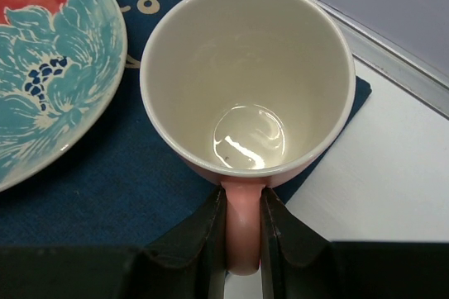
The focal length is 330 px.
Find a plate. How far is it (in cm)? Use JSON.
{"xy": [39, 74], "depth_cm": 23.4}
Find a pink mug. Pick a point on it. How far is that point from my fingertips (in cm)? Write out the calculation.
Where the fingertips would meet: at (242, 193), depth ≈ 14.9 cm
Pink mug: at (245, 74), depth ≈ 17.2 cm
Forward = object depth − fingertip depth = 17.2 − 14.9 = 2.3 cm
Right of the fingertips ≈ 0.2 cm
Down from the fingertips ≈ -5.9 cm
Distance = √(forward² + right² + down²) = √(2.3² + 0.2² + (-5.9)²) = 6.3 cm
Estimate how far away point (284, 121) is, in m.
0.18
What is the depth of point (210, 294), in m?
0.08
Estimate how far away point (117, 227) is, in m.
0.20
